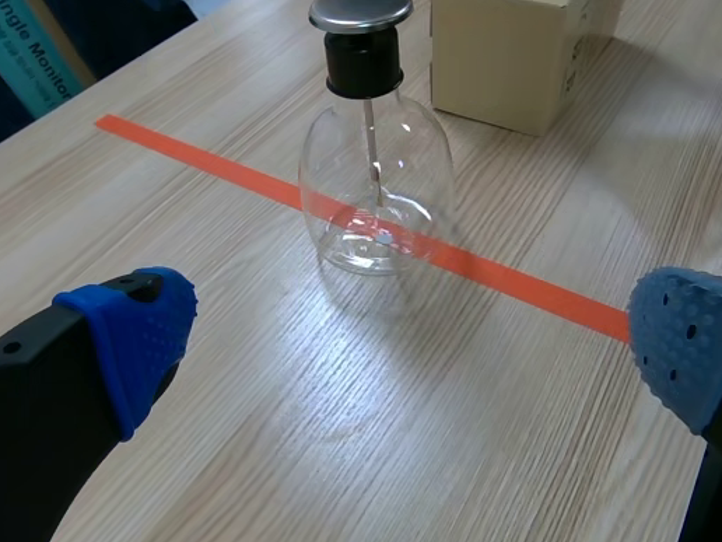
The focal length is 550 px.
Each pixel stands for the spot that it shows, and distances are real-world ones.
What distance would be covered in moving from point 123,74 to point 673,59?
525mm

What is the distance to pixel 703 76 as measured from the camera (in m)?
0.45

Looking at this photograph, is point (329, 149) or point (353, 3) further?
point (329, 149)

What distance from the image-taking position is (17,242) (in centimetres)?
41.1

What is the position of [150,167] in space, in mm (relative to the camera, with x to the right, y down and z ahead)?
(-173, -85, 453)

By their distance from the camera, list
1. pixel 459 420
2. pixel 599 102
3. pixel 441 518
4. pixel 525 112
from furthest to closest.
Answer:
pixel 599 102 > pixel 525 112 > pixel 459 420 > pixel 441 518

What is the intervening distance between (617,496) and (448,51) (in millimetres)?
319

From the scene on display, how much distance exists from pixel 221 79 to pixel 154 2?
0.839 ft

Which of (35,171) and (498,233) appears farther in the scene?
(35,171)

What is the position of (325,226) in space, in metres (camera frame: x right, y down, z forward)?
(-0.021, -0.026, 0.322)

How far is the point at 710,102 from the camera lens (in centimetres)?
42.3

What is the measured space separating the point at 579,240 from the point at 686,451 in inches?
5.55

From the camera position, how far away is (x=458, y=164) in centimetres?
41.1

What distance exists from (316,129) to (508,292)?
14.7 centimetres

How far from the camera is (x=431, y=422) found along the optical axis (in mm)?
280

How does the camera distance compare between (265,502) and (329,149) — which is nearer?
(265,502)

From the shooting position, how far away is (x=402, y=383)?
0.30 metres

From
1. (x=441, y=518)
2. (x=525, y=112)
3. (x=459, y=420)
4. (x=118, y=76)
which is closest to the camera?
(x=441, y=518)

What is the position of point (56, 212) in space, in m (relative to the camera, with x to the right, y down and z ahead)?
(-0.237, -0.046, 0.430)

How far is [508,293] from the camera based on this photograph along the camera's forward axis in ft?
1.07

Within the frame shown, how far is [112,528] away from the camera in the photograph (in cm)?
26.5

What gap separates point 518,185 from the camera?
388 mm

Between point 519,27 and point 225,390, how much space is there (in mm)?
302
